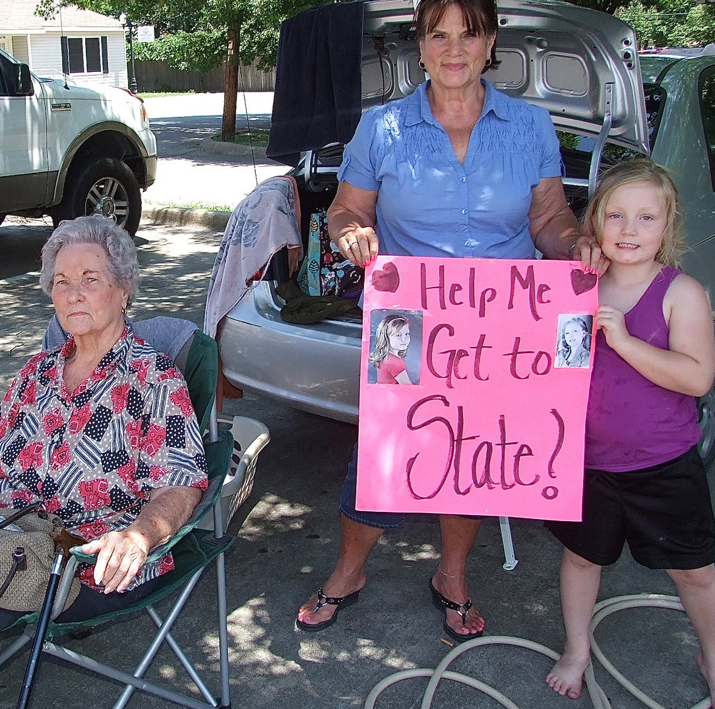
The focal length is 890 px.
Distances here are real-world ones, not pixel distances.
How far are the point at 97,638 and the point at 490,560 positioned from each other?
1.44 meters

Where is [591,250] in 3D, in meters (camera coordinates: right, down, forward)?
(0.62, -0.28, 2.36)

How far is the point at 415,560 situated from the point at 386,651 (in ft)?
1.91

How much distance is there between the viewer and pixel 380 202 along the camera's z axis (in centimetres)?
264

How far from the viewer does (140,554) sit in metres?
2.12

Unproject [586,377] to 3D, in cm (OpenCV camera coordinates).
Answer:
(62, 6, 240)

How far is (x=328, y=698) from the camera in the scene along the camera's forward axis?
264cm

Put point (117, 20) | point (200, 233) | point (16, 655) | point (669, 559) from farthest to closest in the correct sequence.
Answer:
point (117, 20)
point (200, 233)
point (16, 655)
point (669, 559)

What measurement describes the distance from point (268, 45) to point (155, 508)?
14.1 meters

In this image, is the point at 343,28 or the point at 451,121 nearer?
the point at 451,121

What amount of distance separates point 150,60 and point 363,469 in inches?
1537

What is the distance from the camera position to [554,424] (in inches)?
96.0

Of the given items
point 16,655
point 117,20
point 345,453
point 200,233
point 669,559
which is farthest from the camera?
point 117,20

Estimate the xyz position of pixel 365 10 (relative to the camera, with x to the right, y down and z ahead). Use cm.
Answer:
(3, -138, 354)

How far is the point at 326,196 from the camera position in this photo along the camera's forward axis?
4238 mm

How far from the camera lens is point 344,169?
8.78ft

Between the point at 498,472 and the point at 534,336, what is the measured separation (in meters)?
0.40

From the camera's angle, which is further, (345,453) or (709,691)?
(345,453)

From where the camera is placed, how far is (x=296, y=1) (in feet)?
36.6

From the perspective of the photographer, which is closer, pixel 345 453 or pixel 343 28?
pixel 343 28

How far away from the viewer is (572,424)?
2.42 m

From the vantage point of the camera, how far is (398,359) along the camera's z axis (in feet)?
8.04

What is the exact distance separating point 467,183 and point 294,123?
1.60 metres
